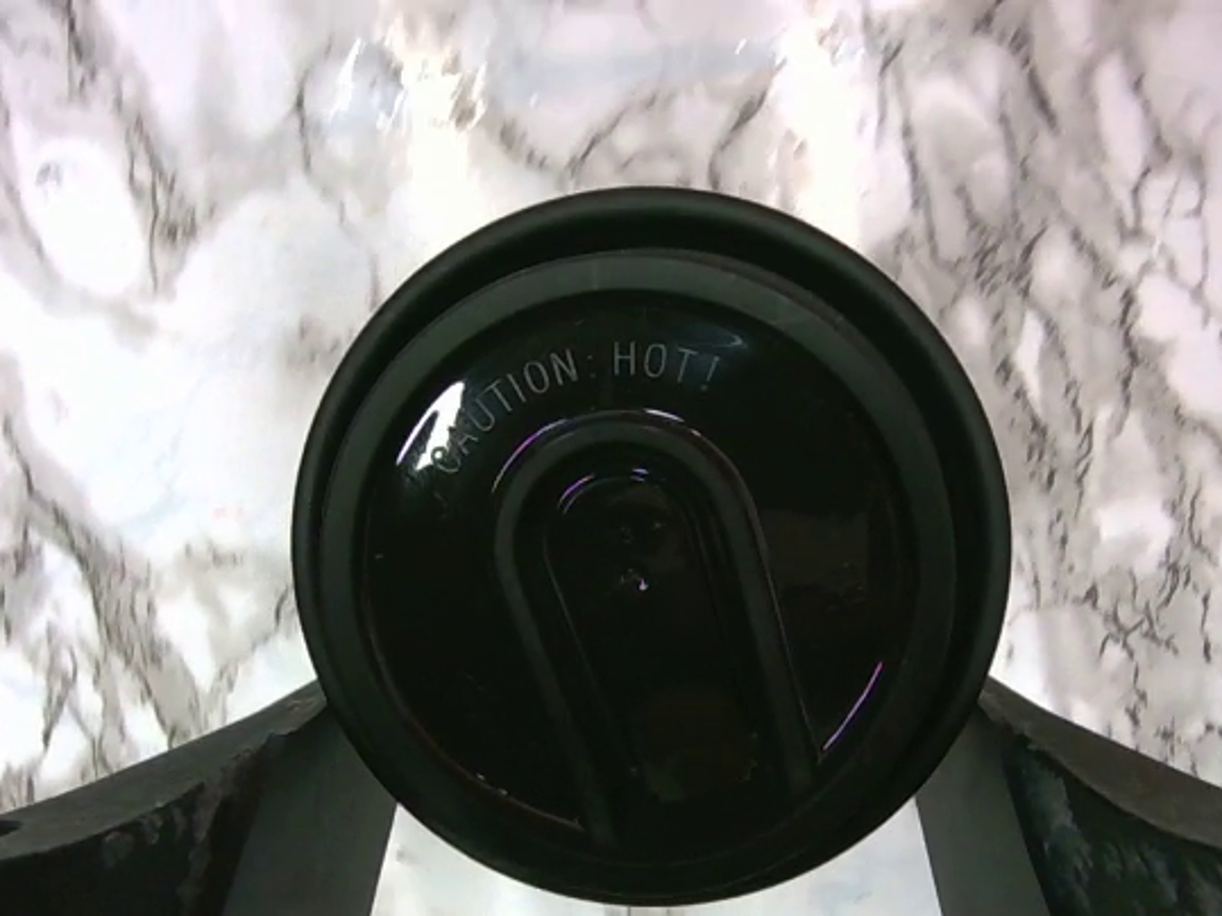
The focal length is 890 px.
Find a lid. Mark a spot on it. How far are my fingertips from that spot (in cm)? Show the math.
Where the fingertips would meet: at (654, 667), depth ≈ 14.9 cm
Lid: at (651, 538), depth ≈ 10.2 cm
Ahead = object depth − fingertip depth = 10.2 − 14.9 = -4.7 cm
Right of the fingertips ≈ 0.2 cm
Down from the fingertips ≈ -2.1 cm
Straight-line distance = √(ahead² + right² + down²) = √((-4.7)² + 0.2² + (-2.1)²) = 5.2 cm
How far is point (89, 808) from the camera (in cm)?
8.2
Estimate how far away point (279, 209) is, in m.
0.20
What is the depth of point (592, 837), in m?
0.10
